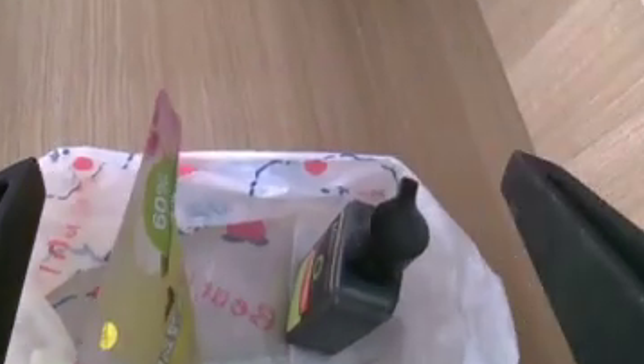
Relative to the camera, the surface at 205,100 sits at a depth of 0.451 m.
Looking through the camera, the surface at 87,173 is about 0.356 m away.
The distance separating the surface at 315,71 and the surface at 232,229 is roughly 0.168 m.
In this image, the depth of the surface at 213,195 is roughly 0.384 m.
The range from the camera to the surface at 549,146 is 0.487 m.
From where the picture was taken, the surface at 367,78 is about 0.511 m away.
In this image, the depth of the surface at 232,229 is roughly 0.398 m.
